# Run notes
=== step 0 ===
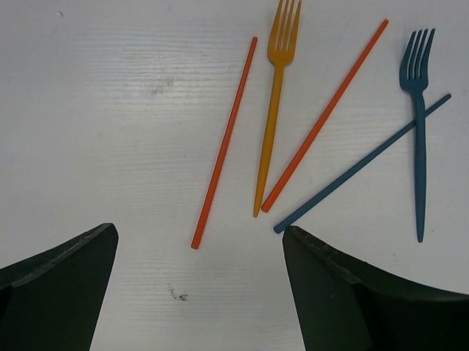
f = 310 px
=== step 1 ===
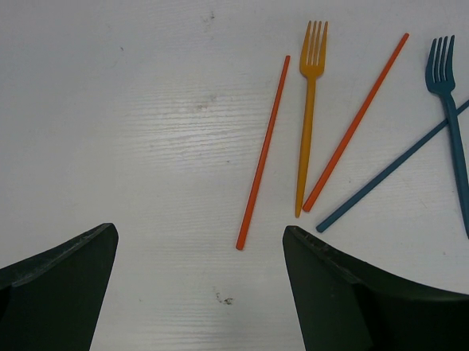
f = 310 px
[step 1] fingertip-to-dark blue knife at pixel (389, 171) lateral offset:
0.165 metres to the right
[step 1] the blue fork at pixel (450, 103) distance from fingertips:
0.267 metres
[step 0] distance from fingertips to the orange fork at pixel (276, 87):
0.165 metres
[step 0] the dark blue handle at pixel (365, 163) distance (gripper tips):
0.188 metres
